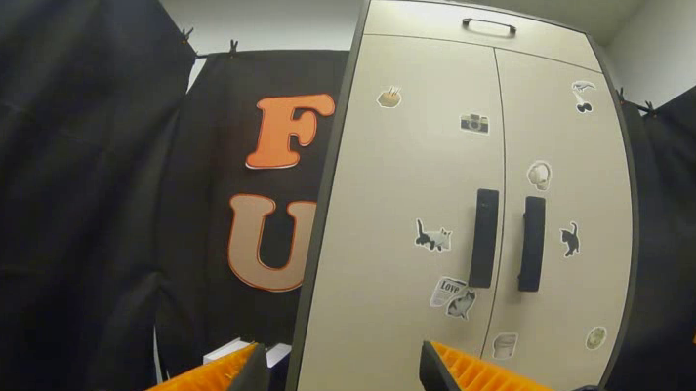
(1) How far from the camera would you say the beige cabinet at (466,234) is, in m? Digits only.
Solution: 0.425
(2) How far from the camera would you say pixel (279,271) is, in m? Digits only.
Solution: 0.945
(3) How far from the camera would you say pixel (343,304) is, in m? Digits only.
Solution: 0.421
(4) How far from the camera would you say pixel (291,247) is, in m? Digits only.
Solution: 0.952
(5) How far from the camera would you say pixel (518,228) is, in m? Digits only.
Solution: 0.419
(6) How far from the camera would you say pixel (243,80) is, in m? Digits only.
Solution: 1.079
